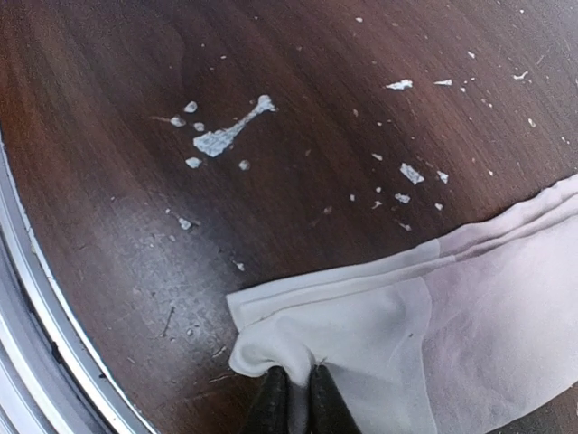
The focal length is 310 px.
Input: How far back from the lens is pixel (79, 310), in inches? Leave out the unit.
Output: 3.6
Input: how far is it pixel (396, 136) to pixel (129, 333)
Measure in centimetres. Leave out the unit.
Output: 12.1
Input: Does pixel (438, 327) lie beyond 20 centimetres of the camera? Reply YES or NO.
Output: NO
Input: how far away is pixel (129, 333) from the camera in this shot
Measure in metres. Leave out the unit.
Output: 0.093
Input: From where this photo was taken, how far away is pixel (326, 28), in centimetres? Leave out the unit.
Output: 11.2
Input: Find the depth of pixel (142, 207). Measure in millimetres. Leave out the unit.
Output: 99
